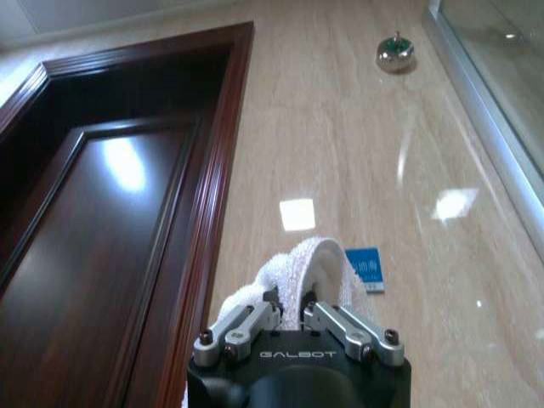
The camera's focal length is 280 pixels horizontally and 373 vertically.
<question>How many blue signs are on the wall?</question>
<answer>There is one blue sign on the wall.</answer>
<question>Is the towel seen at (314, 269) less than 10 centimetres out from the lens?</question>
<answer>no</answer>
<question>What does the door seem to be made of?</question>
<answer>Dark polished wood</answer>
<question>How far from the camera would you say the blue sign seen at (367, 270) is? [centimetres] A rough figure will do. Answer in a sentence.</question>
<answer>The blue sign seen at (367, 270) is at a depth of 44 centimetres.</answer>
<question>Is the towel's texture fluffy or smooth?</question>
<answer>Fluffy</answer>
